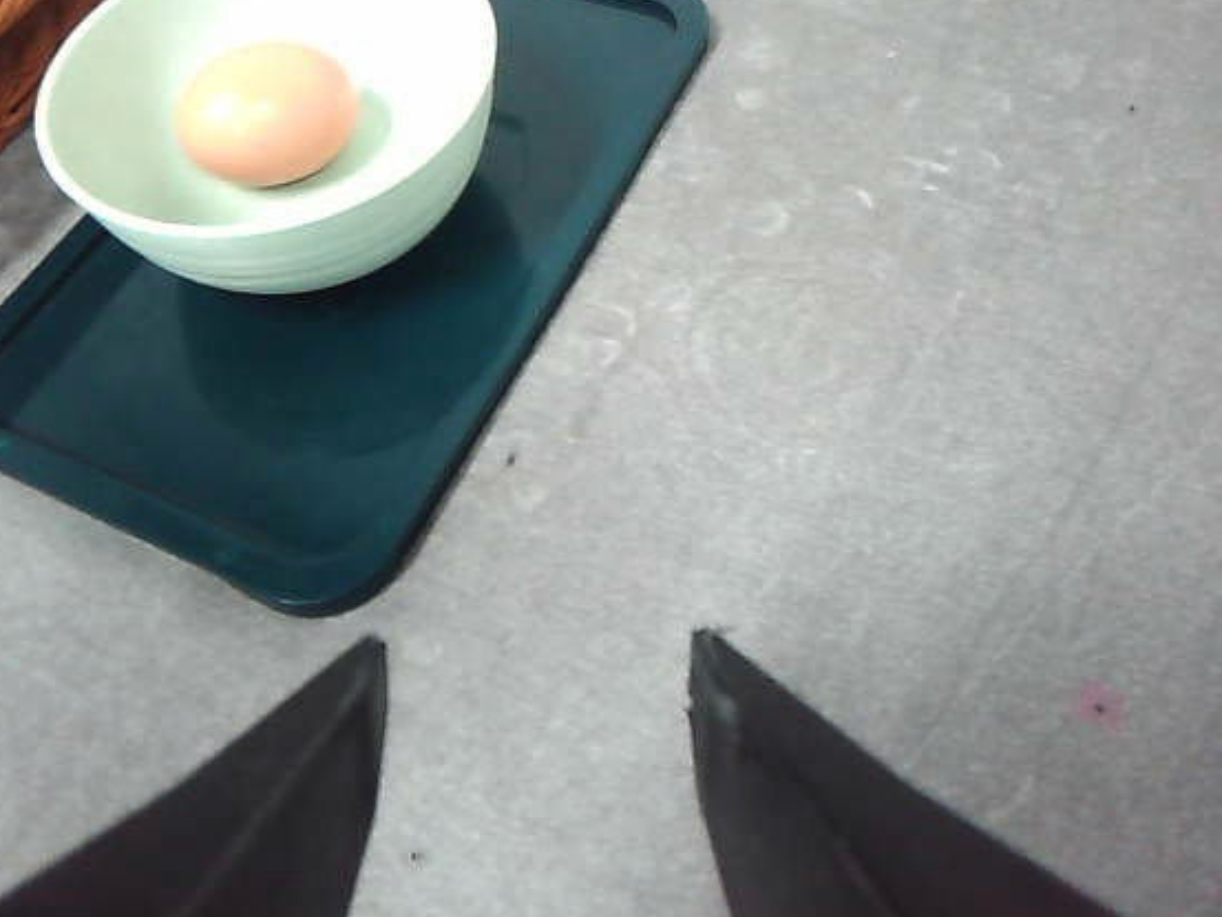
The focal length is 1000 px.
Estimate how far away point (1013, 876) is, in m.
0.07
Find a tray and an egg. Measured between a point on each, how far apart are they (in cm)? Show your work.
Tray: at (277, 438), depth: about 29.2 cm
Egg: at (266, 113), depth: about 30.8 cm
Difference across the image: about 10.0 cm
Depth difference = 30.8 - 29.2 = 1.6 cm
Total distance = sqrt(difference across the image^2 + depth difference^2) = sqrt(10.0^2 + 1.6^2) = 10.1 cm
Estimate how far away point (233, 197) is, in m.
0.33
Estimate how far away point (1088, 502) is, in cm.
26.3
